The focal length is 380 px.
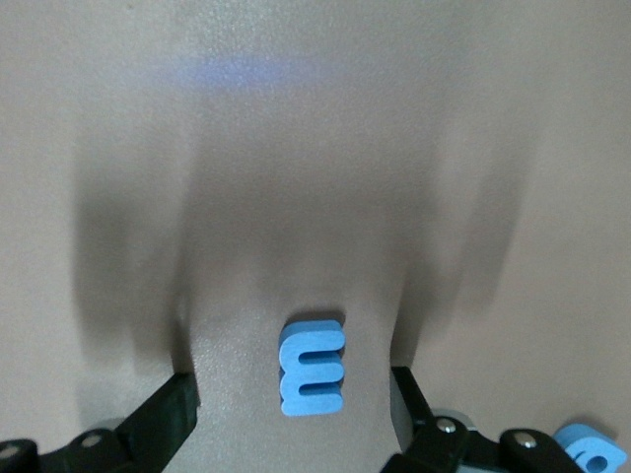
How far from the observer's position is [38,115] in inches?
4.38

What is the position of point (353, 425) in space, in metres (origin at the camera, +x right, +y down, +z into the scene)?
(0.015, 0.079, 0.159)

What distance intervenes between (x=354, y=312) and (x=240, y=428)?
0.219 ft

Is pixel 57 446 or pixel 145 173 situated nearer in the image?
pixel 145 173

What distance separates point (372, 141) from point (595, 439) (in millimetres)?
168

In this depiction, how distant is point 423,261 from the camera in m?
0.141

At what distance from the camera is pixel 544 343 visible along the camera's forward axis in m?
0.160

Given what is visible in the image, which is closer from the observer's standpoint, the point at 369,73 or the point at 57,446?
the point at 369,73

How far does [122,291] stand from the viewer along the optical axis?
0.130 metres

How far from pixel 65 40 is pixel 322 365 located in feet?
0.425

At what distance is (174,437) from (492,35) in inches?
6.67

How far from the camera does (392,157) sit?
0.128 metres

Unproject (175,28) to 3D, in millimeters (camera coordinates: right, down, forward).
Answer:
(-41, -61, 109)

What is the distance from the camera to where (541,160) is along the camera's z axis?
0.135 metres

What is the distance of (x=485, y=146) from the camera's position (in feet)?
0.431

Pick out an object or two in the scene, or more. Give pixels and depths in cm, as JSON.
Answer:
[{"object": "blue letter", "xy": [313, 366], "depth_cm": 13.8}]

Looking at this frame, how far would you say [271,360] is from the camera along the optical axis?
145 mm

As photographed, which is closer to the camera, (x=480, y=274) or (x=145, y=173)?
(x=145, y=173)
